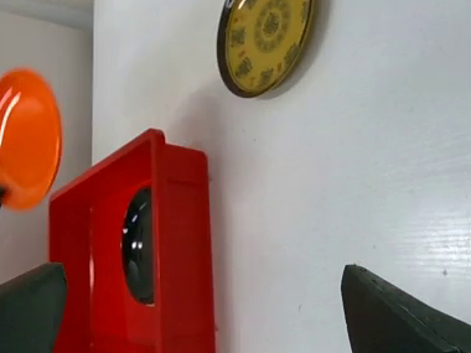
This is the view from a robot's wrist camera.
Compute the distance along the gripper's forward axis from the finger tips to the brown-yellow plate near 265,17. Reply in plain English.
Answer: I'd say 15.4in.
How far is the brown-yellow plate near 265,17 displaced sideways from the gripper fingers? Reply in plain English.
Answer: Approximately 1.9in to the right.
